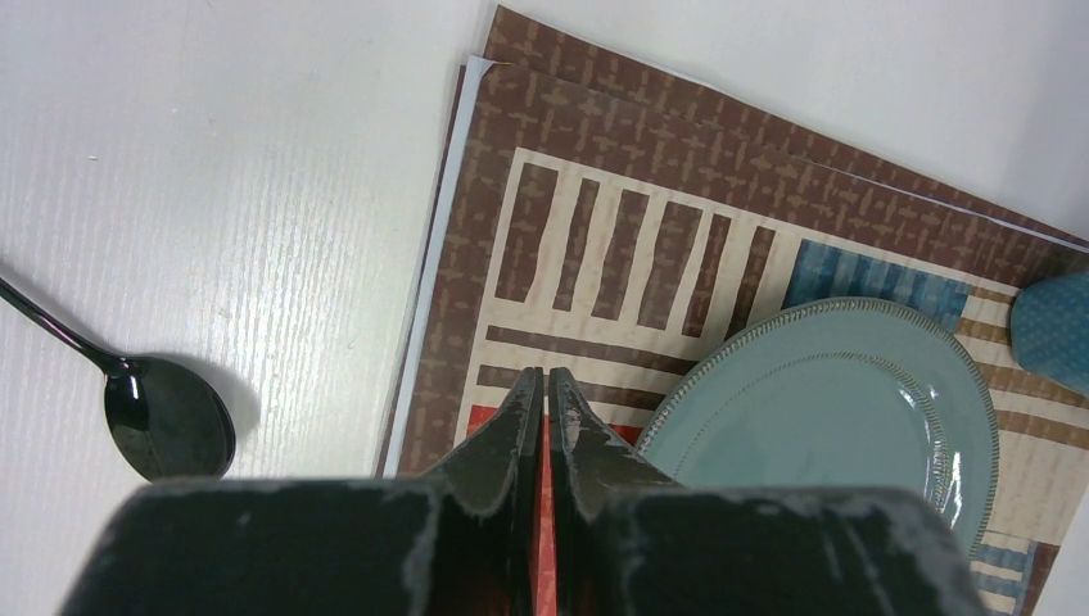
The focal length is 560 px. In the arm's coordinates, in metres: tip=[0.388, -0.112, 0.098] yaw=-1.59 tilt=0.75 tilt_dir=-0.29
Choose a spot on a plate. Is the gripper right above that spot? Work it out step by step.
Plate: pixel (837, 398)
Where the gripper would land: (497, 322)
Offset right in the picture ≈ 0.166 m
Offset up in the picture ≈ -0.046 m
Picture right, in the arm's axes = (cos(yaw), sin(yaw)) = (cos(-1.59), sin(-1.59)) = (-0.019, -1.000)
Picture up, in the arm's axes = (-sin(yaw), cos(yaw)) = (1.000, -0.019)
Move = offset right × picture right + offset up × picture up = 0.166 × (-0.019, -1.000) + (-0.046) × (1.000, -0.019) = (-0.049, -0.165) m
Goal = tip + move = (0.388, -0.112) + (-0.049, -0.165) = (0.339, -0.277) m
Distance to move = √((-0.049)² + (-0.165)²) = 0.172 m
Lined up (within 0.02 m)? 0.172 ≥ 0.02, so no
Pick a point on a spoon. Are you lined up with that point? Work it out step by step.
Spoon: pixel (168, 420)
Where the gripper would land: (497, 322)
Offset right in the picture ≈ -0.120 m
Offset up in the picture ≈ -0.027 m
Picture right, in the arm's axes = (cos(yaw), sin(yaw)) = (cos(-1.59), sin(-1.59)) = (-0.019, -1.000)
Picture up, in the arm's axes = (-sin(yaw), cos(yaw)) = (1.000, -0.019)
Move = offset right × picture right + offset up × picture up = -0.120 × (-0.019, -1.000) + (-0.027) × (1.000, -0.019) = (-0.025, 0.121) m
Goal = tip + move = (0.388, -0.112) + (-0.025, 0.121) = (0.363, 0.009) m
Distance to move = √((-0.025)² + 0.121²) = 0.124 m
Lined up (within 0.02 m)? 0.124 ≥ 0.02, so no
